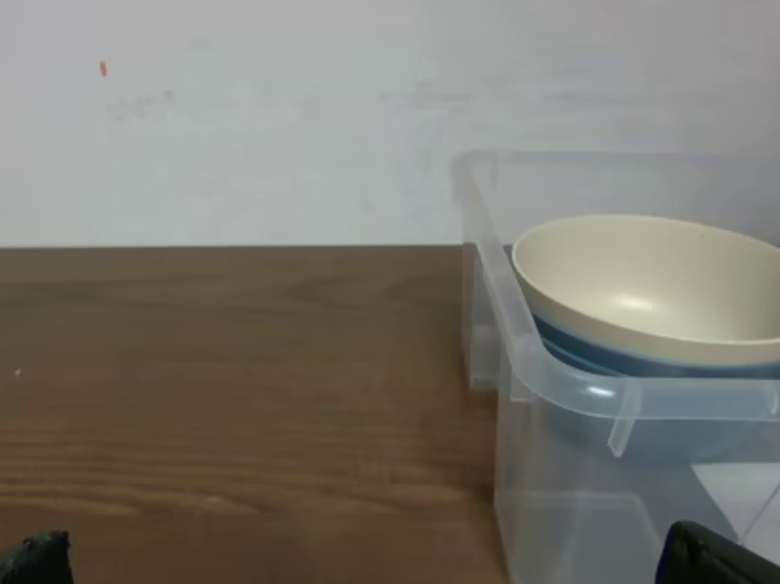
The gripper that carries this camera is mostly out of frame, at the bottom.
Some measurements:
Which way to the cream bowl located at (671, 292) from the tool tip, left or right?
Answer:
right
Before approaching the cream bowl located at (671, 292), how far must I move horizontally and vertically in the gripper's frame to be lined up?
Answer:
20.8 centimetres right, then 7.5 centimetres down
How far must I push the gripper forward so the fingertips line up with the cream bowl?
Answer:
roughly 30.4 centimetres
